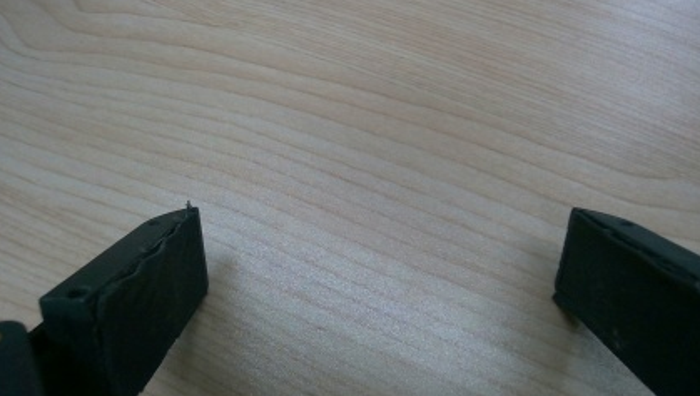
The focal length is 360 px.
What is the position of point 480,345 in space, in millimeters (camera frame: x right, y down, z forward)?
(33, 38, 93)

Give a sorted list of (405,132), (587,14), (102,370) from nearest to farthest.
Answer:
1. (102,370)
2. (405,132)
3. (587,14)

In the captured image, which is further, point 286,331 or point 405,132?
point 405,132

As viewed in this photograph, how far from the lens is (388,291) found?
3.88 inches

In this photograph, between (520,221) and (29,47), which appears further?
(29,47)

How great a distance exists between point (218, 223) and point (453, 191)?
71 mm

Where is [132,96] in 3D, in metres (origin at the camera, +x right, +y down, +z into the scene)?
(-0.077, -0.036, 0.128)

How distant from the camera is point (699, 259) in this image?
6.2 cm

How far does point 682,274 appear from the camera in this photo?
59 mm

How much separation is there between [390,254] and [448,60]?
0.256 ft

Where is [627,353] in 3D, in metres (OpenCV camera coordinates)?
(0.053, 0.029, 0.069)

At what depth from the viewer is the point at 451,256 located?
10.2 cm

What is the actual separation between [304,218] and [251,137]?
0.113 feet

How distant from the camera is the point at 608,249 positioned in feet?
0.23

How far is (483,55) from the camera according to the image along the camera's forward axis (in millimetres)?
135

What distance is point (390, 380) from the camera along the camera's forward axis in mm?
90

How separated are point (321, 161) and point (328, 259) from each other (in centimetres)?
3.2

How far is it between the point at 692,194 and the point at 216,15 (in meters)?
0.18

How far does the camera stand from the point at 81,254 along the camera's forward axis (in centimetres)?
10.3

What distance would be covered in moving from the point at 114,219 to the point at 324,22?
104mm

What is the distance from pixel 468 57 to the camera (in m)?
0.14

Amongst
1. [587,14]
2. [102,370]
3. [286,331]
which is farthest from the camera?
[587,14]

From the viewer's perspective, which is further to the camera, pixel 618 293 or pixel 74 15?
pixel 74 15
